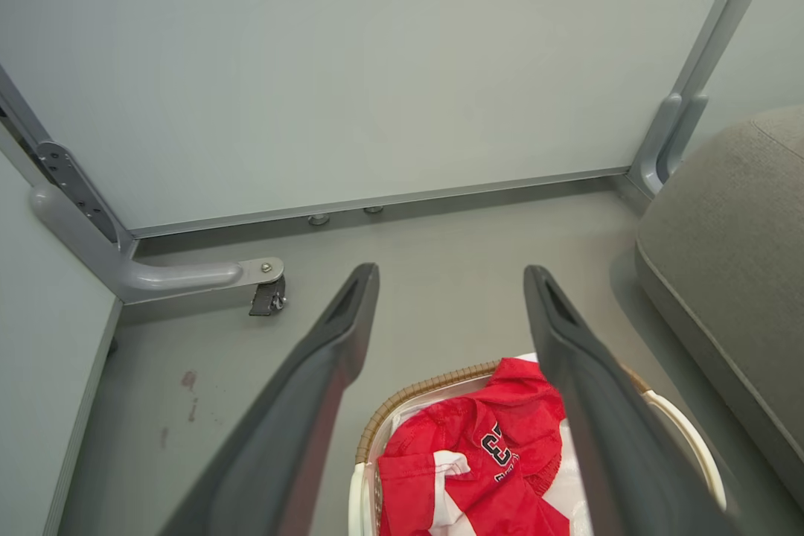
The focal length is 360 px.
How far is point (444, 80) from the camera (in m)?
0.52
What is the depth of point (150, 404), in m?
0.46
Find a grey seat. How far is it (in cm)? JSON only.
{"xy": [776, 257], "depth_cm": 36.0}
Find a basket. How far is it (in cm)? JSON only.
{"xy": [455, 384], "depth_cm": 35.6}
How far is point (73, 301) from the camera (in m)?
0.38
